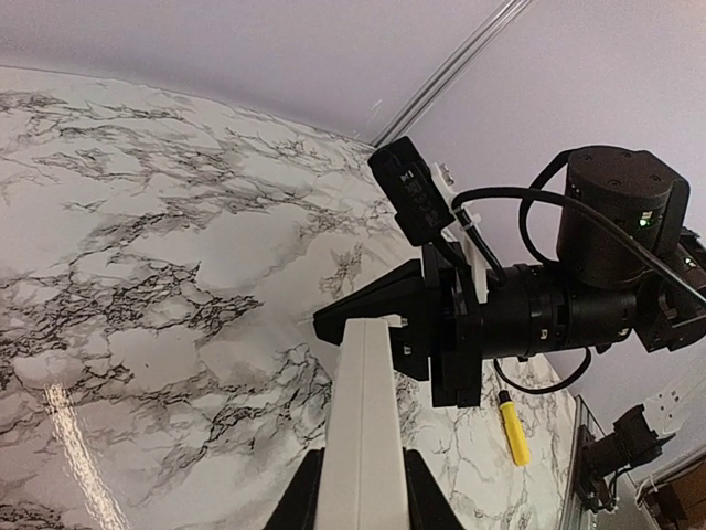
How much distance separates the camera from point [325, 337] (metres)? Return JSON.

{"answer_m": 0.238}

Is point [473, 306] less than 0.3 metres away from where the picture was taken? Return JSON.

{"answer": true}

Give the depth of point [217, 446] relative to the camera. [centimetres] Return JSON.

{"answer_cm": 18.4}

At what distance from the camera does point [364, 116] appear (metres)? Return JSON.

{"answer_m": 0.745}

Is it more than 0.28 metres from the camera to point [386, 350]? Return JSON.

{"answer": false}

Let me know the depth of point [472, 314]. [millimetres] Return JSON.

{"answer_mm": 180}

